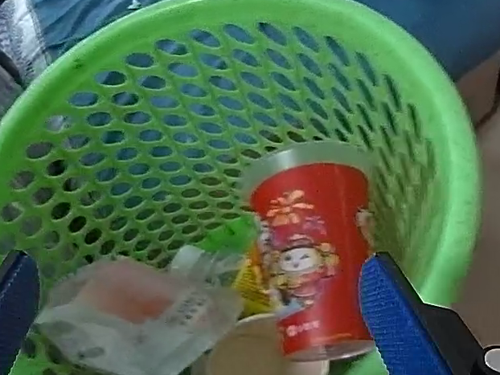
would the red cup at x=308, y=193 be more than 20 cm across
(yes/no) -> no
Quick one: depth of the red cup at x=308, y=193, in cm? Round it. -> The red cup at x=308, y=193 sits about 28 cm away.
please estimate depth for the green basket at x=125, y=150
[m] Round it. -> About 0.37 m.
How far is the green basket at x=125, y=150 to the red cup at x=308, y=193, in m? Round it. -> My estimate is 0.15 m.
